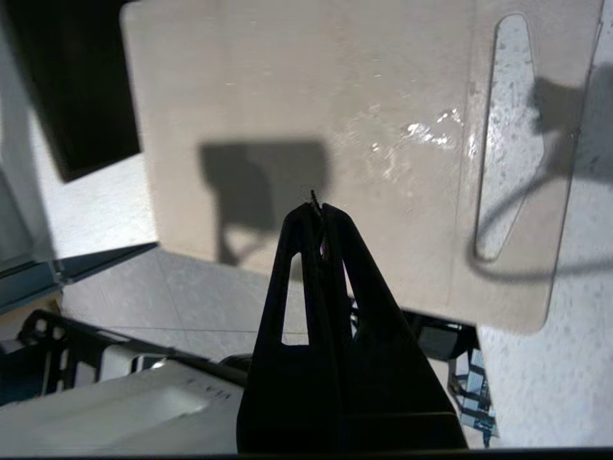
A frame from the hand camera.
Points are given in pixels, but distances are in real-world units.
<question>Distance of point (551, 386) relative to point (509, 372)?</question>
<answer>roughly 0.025 meters</answer>
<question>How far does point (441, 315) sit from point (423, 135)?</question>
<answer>Looks like 0.133 meters.</answer>
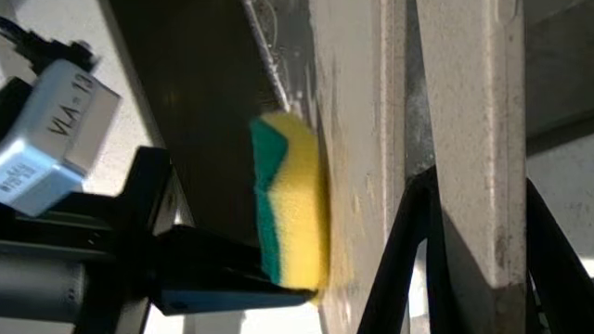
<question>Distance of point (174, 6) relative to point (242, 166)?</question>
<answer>roughly 0.219 meters</answer>
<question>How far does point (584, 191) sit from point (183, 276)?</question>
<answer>Looks like 0.284 meters.</answer>
